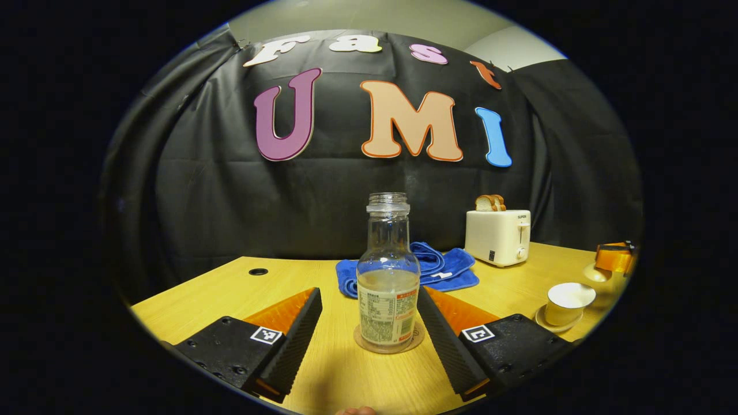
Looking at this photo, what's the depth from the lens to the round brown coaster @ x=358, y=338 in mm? 178
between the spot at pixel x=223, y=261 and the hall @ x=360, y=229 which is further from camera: No hall in view.
